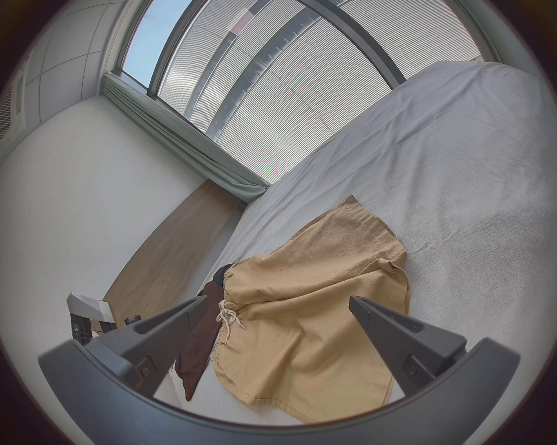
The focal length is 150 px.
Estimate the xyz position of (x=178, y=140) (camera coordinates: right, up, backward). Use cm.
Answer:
(-87.2, 71.9, -106.8)

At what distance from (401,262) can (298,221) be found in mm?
342

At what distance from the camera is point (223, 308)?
380 millimetres

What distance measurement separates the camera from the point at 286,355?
0.184 m

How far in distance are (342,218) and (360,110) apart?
106.7 cm

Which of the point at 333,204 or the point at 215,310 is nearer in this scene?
the point at 333,204

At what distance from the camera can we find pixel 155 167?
1063 mm

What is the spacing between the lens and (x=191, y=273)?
2.918 ft

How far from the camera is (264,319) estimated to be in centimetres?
27.6

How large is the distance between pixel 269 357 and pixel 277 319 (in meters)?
0.069

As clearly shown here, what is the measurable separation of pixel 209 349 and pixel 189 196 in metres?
1.143

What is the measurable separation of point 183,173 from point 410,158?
1.572 m

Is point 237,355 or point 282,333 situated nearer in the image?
point 282,333

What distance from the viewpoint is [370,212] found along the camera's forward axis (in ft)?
0.861

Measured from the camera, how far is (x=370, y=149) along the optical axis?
1.302ft

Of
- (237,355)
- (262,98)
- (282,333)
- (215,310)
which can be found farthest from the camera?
(262,98)

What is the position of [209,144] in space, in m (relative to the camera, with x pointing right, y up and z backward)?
(-0.574, 0.653, -1.102)

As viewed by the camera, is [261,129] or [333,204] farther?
[261,129]

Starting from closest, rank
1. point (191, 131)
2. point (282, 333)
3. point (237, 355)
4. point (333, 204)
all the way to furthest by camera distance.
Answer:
point (282, 333) < point (237, 355) < point (333, 204) < point (191, 131)

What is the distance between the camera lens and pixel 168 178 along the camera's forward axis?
1.113 metres

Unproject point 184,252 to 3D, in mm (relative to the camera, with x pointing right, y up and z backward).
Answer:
(-646, -205, -931)

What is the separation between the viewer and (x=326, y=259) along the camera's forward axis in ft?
0.861

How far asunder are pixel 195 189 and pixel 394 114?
1.463 meters
